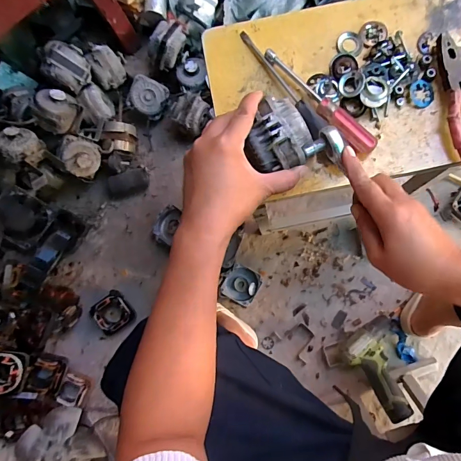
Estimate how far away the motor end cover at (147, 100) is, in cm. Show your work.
Opposite edges: (129, 88), (165, 106)
Actual size across the view ≈ 9.8 cm
Size in the image = √((165 - 129)² + (106 - 88)²) = 40 px
Focal length ≈ 360 px
Distance from the camera = focal length · actual size / size in the image = 360 · 9.8 / 40 = 88.2 cm
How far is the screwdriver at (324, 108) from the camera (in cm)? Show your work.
Opposite edges: (269, 49), (372, 151)
Actual size across the view ≈ 17.9 cm
Size in the image = √((372 - 269)² + (151 - 49)²) = 145 px
Distance from the camera = focal length · actual size / size in the image = 360 · 17.9 / 145 = 44.4 cm
